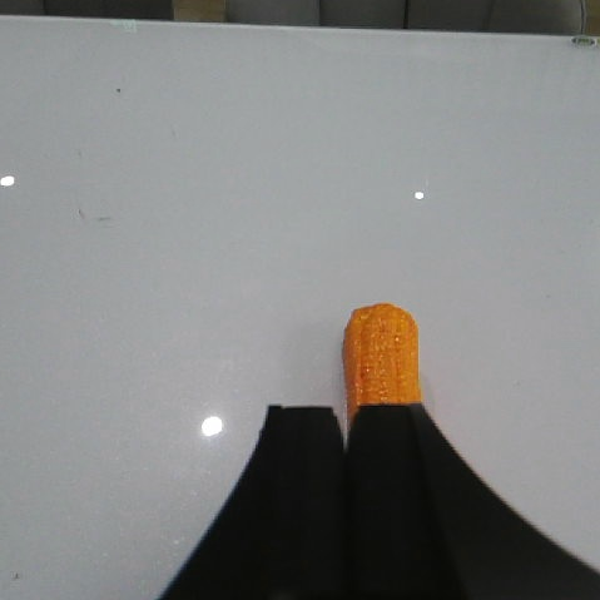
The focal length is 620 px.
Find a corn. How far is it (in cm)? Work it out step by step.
Location: (381, 340)
Edges: (345, 365), (417, 362)
Size in pixels = √((417 - 345)² + (365 - 362)²) = 72 px
Physical size ≈ 4.2 cm
Distance from the camera = focal length · physical size / size in pixels = 620 · 4.2 / 72 = 36.2 cm
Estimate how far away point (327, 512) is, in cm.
8.6
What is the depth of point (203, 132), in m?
0.597
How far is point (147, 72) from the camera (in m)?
0.684
